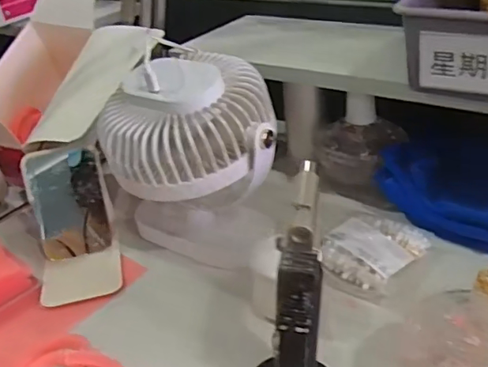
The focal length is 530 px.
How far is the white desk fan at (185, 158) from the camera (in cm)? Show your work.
Endpoints: (195, 50), (195, 260)
True size ~ 18.0 cm
Size in pixels = 260 - 50 = 210 px
Depth = focal length * true size / size in pixels = 530 * 18.0 / 210 = 45.4 cm
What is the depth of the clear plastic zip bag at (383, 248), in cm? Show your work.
Endpoints: (321, 246), (430, 245)
True size ~ 9.1 cm
Size in pixels = sqrt((430 - 321)**2 + (246 - 245)**2) = 109 px
Depth = focal length * true size / size in pixels = 530 * 9.1 / 109 = 44.2 cm
